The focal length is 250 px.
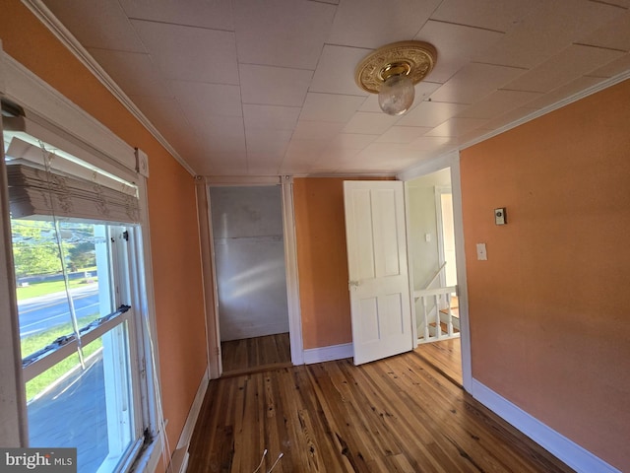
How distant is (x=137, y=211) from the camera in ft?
3.80

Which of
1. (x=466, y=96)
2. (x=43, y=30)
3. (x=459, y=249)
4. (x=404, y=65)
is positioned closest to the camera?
(x=43, y=30)

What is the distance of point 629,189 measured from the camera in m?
1.18

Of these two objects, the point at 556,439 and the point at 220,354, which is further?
the point at 220,354

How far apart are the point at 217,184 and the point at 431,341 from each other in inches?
127

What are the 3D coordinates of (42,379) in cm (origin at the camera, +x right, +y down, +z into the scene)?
(-76, 40, 69)

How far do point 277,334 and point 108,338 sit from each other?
2.86m

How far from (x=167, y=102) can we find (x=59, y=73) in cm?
45

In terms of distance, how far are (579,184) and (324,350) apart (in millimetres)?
2568

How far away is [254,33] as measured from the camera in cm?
81

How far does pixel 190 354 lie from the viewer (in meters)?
1.98

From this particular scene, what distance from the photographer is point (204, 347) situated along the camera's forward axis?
249 cm

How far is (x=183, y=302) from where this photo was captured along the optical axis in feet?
6.17

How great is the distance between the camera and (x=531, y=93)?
1290mm

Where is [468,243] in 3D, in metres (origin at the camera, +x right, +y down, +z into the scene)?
(1.31, 0.06, 2.11)

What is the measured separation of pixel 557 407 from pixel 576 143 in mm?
1575

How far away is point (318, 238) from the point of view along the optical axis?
287 centimetres

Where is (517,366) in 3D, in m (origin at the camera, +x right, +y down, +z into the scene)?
(1.44, 0.92, 1.75)

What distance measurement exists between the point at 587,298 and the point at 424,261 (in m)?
2.53

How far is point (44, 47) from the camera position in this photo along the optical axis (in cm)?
71

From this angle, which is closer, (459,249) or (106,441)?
(106,441)

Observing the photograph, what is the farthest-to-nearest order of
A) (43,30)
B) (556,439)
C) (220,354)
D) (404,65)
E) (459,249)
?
(220,354) > (459,249) > (556,439) > (404,65) > (43,30)

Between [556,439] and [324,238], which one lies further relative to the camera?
[324,238]
